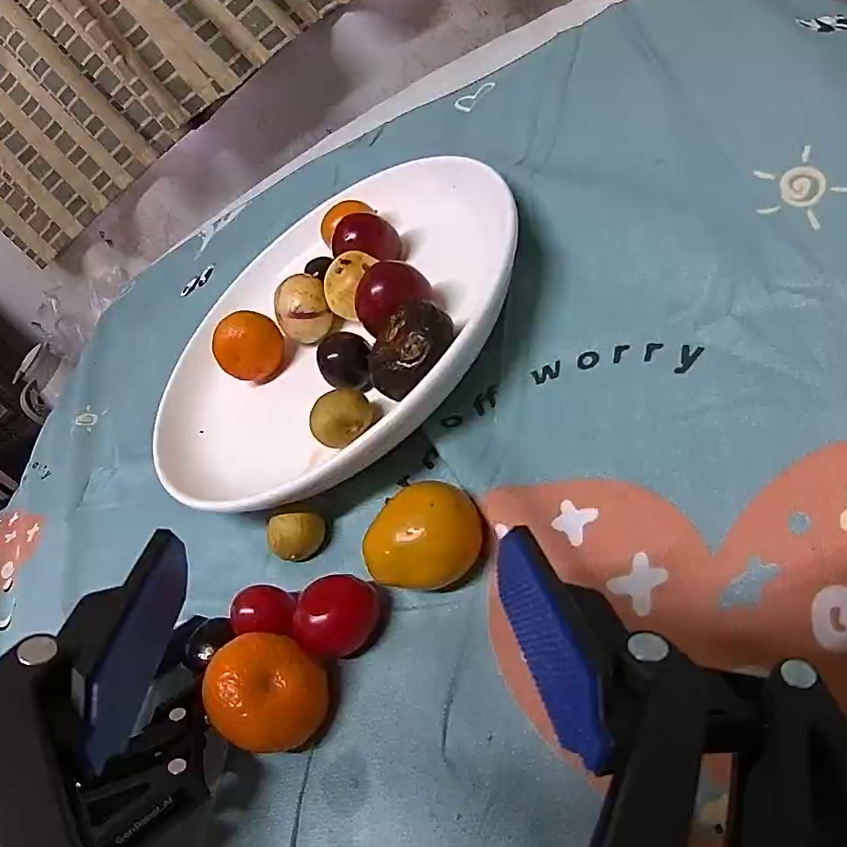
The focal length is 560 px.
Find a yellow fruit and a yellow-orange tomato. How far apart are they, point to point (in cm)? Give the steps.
Yellow fruit: at (426, 537), depth ≈ 17.7 cm
Yellow-orange tomato: at (244, 339), depth ≈ 33.1 cm
Offset across the image ≈ 11.8 cm
Depth offset = 33.1 - 17.7 = 15.4 cm
Straight-line distance = √(offset across the image² + depth offset²) = √(11.8² + 15.4²) = 19.4 cm
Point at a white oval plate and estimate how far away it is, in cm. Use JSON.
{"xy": [234, 446], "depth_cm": 33.1}
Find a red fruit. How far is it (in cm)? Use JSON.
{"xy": [335, 619], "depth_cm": 18.7}
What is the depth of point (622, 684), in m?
0.06
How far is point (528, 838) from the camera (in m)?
0.11
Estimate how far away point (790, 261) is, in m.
0.15
